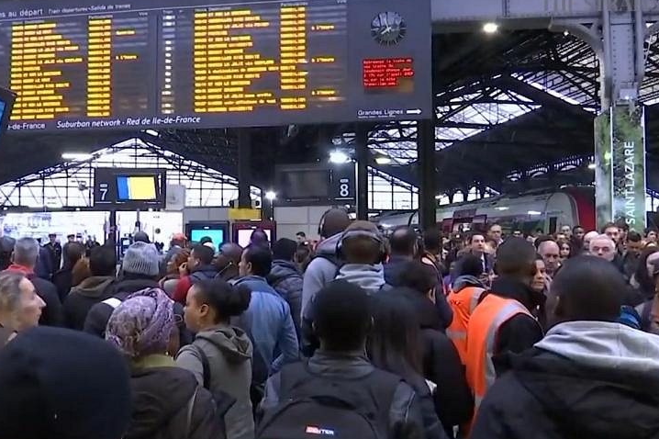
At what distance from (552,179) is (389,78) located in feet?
90.8

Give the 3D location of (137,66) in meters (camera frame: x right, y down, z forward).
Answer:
(-2.31, -1.84, 7.67)

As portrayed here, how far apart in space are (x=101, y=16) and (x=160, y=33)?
797 mm

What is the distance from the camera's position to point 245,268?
402 cm

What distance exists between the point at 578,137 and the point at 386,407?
2583cm

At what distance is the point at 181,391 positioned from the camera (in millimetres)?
1885

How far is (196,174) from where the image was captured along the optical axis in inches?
1700

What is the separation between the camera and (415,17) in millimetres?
7222

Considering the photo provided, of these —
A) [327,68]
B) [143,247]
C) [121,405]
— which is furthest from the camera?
[327,68]

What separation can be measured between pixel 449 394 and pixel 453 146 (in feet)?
98.9

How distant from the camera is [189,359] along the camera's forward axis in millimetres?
2548

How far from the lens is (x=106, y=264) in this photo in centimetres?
389

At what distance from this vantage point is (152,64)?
7.63 m

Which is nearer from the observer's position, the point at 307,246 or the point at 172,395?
the point at 172,395

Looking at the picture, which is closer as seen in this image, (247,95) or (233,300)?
(233,300)

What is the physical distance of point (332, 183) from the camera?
915 cm

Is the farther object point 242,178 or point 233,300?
point 242,178

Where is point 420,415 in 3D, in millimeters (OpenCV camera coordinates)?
(279, 598, 1954)

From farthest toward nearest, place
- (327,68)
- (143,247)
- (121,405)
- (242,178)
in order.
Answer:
(242,178), (327,68), (143,247), (121,405)

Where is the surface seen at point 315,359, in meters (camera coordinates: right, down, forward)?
(-0.04, 0.44, 2.02)

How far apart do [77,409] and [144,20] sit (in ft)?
24.9

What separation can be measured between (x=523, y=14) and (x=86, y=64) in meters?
5.48

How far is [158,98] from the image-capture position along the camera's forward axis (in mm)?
7594
